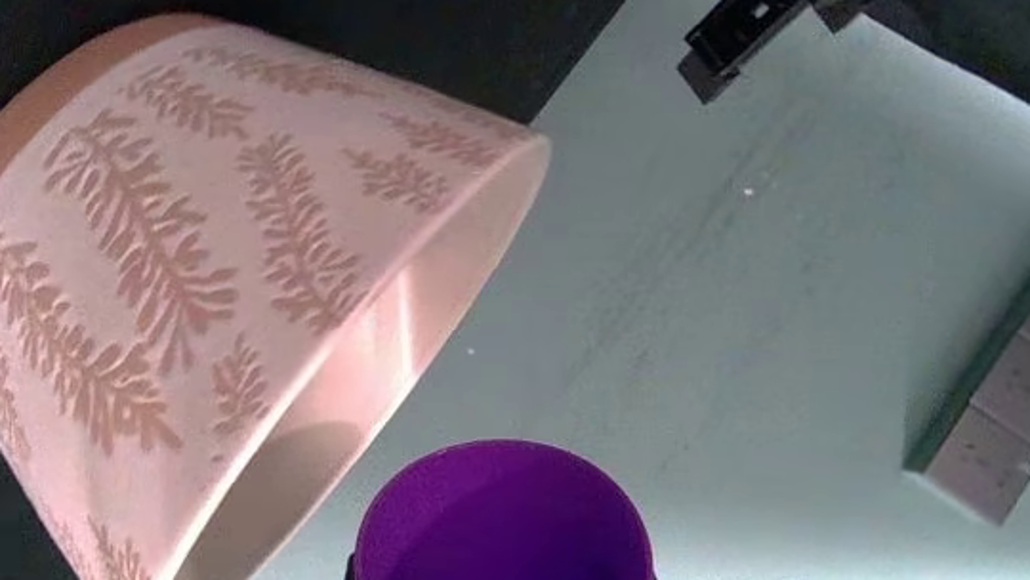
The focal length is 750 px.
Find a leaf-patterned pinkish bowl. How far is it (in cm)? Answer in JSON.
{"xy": [206, 250], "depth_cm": 11.3}
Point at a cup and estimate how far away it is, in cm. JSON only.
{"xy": [504, 565], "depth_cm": 16.5}
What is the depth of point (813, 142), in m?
0.823
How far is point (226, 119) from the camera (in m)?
0.126
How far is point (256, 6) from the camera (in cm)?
17.6
